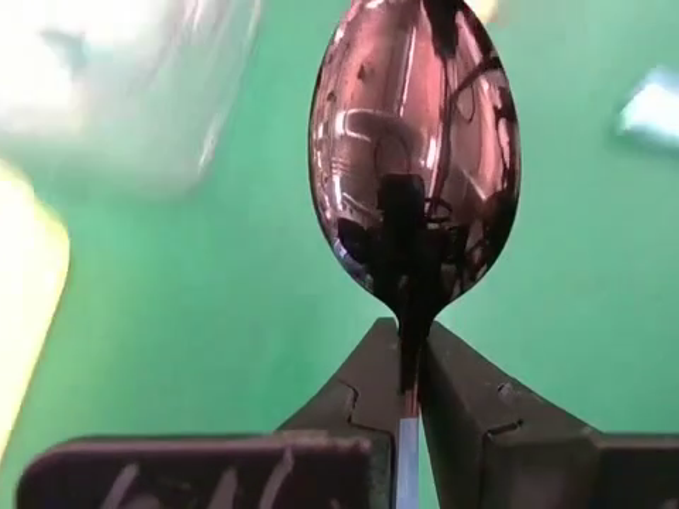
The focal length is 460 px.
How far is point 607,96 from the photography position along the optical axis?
26.1cm

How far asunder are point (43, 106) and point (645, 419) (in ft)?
1.111

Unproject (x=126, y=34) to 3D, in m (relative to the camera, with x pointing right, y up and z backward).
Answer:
(-0.111, 0.115, -0.246)

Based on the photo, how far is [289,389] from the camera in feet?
0.687

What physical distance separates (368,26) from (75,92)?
0.672ft

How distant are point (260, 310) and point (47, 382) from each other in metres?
0.095

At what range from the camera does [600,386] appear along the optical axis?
222mm

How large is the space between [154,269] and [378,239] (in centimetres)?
15.7

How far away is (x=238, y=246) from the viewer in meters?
0.223

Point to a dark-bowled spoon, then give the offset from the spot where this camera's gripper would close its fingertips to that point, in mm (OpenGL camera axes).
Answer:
(413, 156), offset (-2, 39, 21)

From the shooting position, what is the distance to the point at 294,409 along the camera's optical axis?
8.18 inches

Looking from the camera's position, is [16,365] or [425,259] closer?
[425,259]

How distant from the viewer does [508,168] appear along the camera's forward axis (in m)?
0.088

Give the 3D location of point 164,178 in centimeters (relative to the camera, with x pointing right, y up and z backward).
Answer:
(-8.5, 3.7, -22.9)

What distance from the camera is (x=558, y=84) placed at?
261 millimetres

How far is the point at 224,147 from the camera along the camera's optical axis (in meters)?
0.235

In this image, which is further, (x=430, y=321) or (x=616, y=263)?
(x=616, y=263)

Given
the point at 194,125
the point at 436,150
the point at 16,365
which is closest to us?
the point at 436,150
